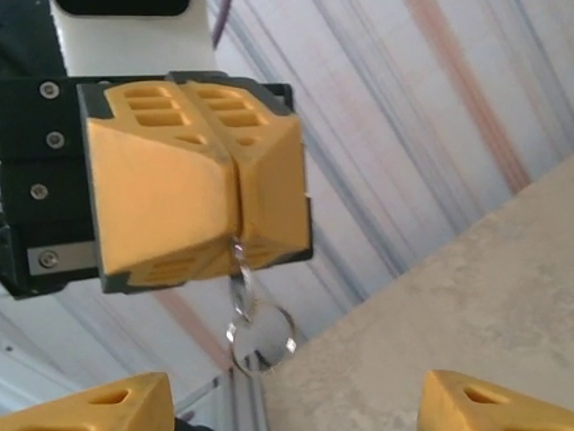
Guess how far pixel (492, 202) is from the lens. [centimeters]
Its depth is about 78.2 cm.

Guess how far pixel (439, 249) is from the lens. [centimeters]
Its depth is about 71.9 cm.

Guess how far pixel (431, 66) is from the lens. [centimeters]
Its depth is about 71.2 cm.

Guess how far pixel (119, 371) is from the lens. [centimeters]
Its depth is about 77.4 cm.

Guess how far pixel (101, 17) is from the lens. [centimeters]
Its depth is about 15.8 cm.

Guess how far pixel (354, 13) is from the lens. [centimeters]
Its depth is about 67.8 cm.

